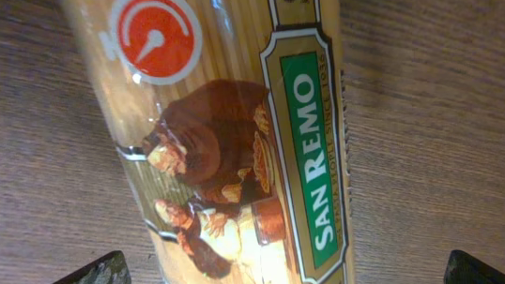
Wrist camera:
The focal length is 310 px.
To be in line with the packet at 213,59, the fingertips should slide 0.7 inches to the left.
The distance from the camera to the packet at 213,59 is 2.8 inches.
